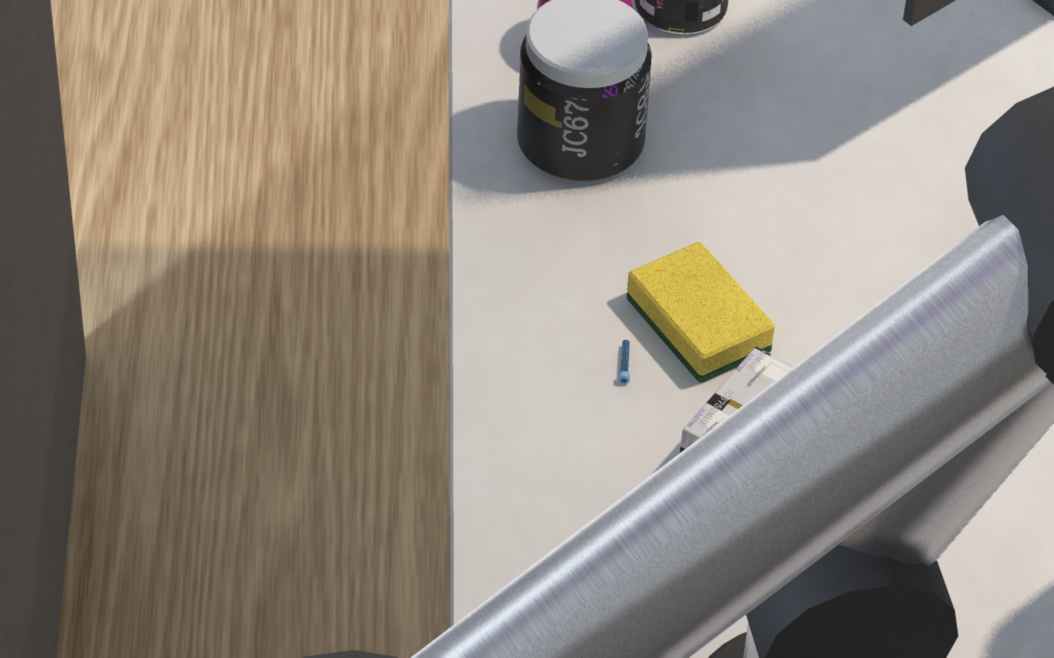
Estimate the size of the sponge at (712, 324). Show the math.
Physical span ≈ 9.0 cm
Opposite edges: (655, 259), (743, 360)
Span in the image = √((743 - 655)² + (360 - 259)²) = 134 px
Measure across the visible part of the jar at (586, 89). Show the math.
Physical span ≈ 8.5 cm
Opposite edges: (518, 87), (648, 92)
Span in the image = √((648 - 518)² + (92 - 87)²) = 130 px
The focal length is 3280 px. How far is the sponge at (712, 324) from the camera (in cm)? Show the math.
Depth = focal length · physical span / span in the image = 3280 · 9.0 / 134 = 220.3 cm
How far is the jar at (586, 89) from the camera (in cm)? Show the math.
Depth = focal length · physical span / span in the image = 3280 · 8.5 / 130 = 214.5 cm
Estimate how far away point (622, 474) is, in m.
2.027
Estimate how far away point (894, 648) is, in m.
1.731
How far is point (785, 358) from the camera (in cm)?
209.7
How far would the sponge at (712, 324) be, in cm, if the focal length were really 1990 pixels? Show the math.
Depth = focal length · physical span / span in the image = 1990 · 9.0 / 134 = 133.7 cm
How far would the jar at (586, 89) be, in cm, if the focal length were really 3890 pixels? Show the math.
Depth = focal length · physical span / span in the image = 3890 · 8.5 / 130 = 254.3 cm
